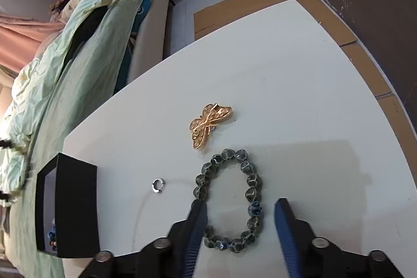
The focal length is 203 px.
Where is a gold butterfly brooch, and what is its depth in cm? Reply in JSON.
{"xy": [210, 124], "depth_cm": 15.6}
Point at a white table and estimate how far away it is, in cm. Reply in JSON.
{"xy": [302, 92], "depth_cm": 13.7}
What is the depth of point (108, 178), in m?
0.194
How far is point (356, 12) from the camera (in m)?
0.499
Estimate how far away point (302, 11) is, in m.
0.160
